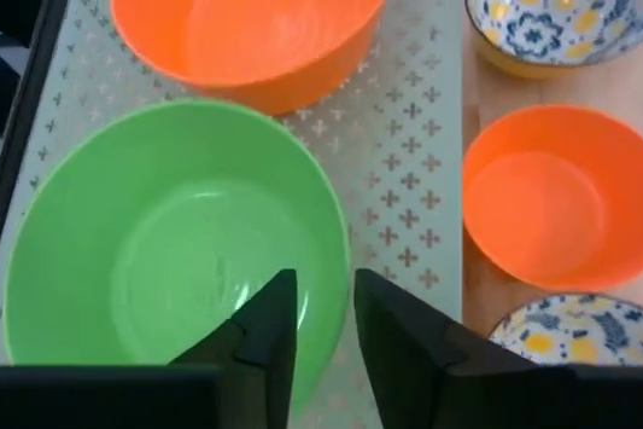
Side of the plain orange-red round bowl at (249, 44) the gripper is on (as seen in the image): right
To line up with the gripper, the plain bright green round bowl at (175, 247) should be shifted sideways, as seen in the image, to the right.
The way the plain bright green round bowl at (175, 247) must go, vertically in the frame, to land at the plain orange-red round bowl at (249, 44) is up.
